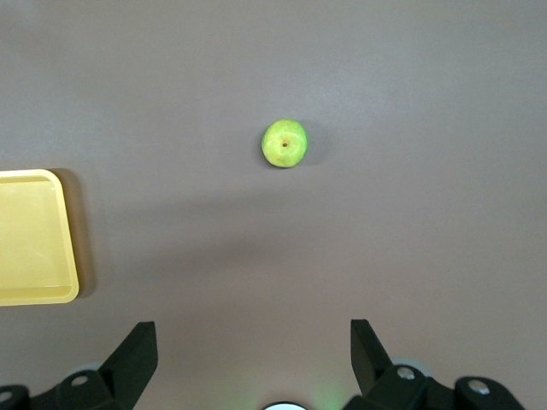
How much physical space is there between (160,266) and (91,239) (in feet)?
0.479

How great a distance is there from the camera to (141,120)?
0.600m

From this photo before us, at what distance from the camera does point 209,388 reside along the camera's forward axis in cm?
71.0

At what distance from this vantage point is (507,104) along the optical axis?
1.870ft

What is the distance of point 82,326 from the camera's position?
69.2cm

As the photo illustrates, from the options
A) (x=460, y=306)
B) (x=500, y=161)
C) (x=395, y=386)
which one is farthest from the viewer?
(x=460, y=306)

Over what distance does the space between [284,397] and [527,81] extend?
76.4 centimetres

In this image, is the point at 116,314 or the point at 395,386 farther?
the point at 116,314

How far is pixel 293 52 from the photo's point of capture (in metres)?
0.567

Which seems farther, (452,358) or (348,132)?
(452,358)

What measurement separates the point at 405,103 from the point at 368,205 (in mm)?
190

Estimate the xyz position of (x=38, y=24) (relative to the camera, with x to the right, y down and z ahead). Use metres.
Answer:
(-0.415, -0.318, 0.573)

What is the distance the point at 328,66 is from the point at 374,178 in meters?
0.214

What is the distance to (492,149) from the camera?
587 mm

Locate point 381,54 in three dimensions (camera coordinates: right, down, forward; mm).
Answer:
(181, -260, 562)

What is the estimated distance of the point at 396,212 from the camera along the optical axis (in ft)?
2.022

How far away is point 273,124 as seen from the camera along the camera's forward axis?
563 millimetres
